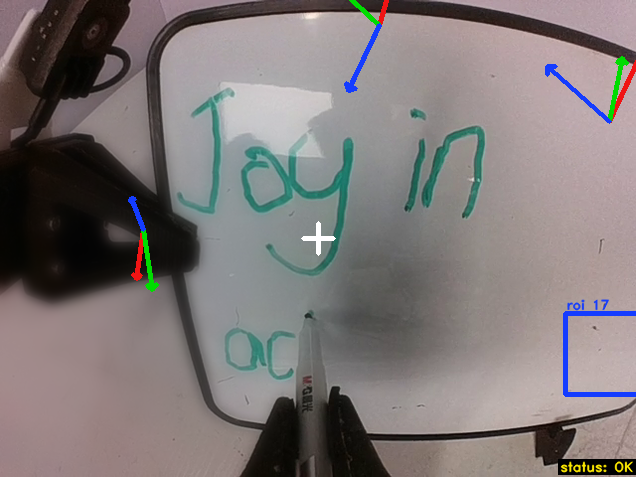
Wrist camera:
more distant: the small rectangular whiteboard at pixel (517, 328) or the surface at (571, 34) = the small rectangular whiteboard at pixel (517, 328)
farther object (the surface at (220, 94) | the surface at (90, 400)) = the surface at (90, 400)
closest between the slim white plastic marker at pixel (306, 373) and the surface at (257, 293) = the slim white plastic marker at pixel (306, 373)
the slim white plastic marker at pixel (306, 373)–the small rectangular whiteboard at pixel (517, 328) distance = 103 mm
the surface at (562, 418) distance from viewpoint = 156 mm
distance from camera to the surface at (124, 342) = 247 mm
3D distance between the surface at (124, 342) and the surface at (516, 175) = 291 mm
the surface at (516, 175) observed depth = 109 mm
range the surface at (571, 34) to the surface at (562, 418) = 213 mm
